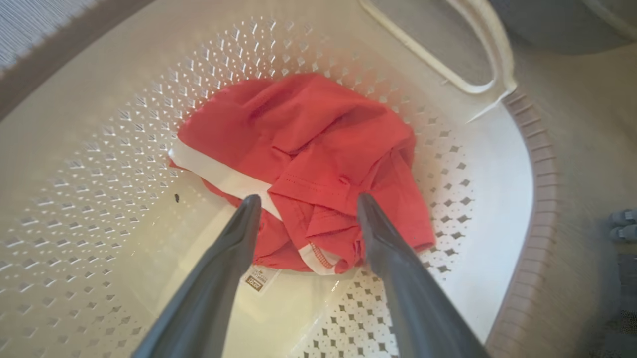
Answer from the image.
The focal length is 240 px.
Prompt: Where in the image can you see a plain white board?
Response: not in the image

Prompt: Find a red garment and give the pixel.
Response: [309, 129]

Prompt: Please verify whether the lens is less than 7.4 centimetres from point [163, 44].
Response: no

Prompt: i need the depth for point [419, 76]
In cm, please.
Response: 15.6

